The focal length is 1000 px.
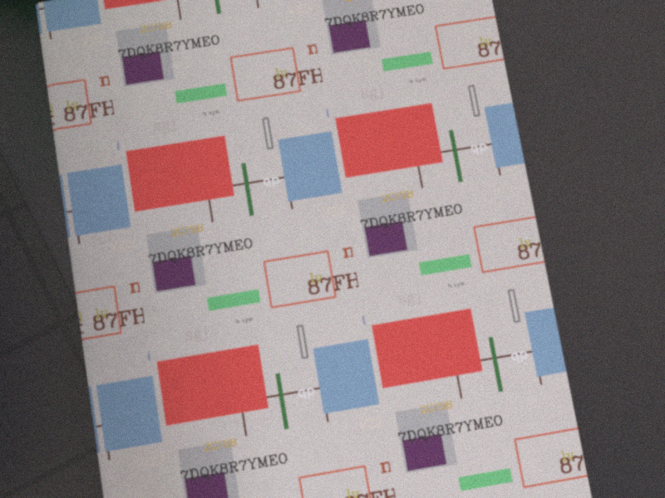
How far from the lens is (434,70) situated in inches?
12.78

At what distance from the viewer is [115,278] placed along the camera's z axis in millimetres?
312

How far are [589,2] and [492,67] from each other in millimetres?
50

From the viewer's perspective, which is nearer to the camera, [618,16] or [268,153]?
[268,153]

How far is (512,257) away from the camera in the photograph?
1.040ft

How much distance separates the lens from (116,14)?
12.74 inches

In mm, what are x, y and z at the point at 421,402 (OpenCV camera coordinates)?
(27, 48, 310)

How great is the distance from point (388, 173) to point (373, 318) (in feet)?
0.153

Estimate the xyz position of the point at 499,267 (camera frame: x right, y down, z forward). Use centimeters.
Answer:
(5.3, 0.6, 31.6)

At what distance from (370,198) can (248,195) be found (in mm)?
39

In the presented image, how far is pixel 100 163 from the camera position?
31.7 cm

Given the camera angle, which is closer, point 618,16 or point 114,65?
point 114,65

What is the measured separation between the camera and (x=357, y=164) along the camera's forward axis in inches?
12.58

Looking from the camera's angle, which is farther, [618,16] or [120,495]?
[618,16]

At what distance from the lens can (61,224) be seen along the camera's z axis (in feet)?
1.080

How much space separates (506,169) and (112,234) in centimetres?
12.7

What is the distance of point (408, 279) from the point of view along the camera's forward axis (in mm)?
315

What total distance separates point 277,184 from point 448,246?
0.058 meters

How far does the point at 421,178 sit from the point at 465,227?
21 mm

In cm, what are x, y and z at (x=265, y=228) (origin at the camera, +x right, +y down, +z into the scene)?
(-2.1, -0.6, 31.6)

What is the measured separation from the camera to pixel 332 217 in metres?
0.317
